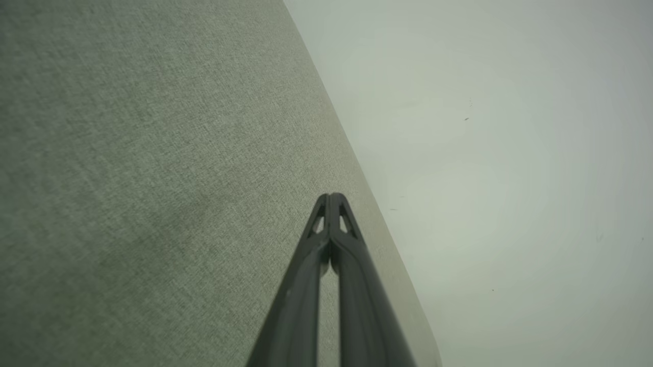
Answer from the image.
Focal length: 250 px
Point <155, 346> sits 10.5cm from the camera.
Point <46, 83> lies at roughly 9.5cm from the camera.
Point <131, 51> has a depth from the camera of 12.9cm.
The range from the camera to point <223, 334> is 13.3cm.
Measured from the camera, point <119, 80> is 12.1cm away.
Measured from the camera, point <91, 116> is 10.8cm away.
